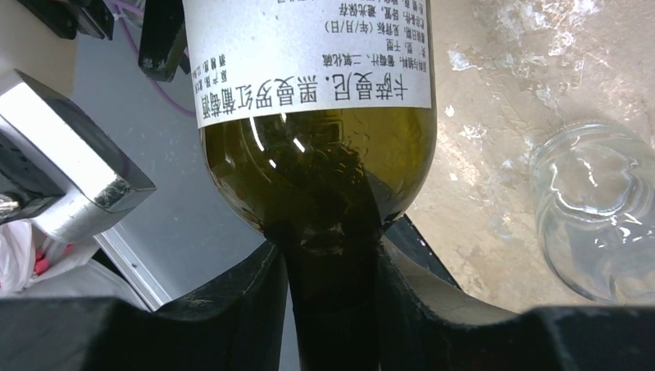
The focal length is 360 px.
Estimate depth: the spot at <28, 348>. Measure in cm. 3 cm
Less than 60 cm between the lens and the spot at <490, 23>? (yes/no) Yes
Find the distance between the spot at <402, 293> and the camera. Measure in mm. 78 mm
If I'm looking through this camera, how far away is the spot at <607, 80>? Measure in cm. 30 cm
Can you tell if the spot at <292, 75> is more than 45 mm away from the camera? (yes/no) Yes
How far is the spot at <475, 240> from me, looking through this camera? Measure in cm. 40 cm
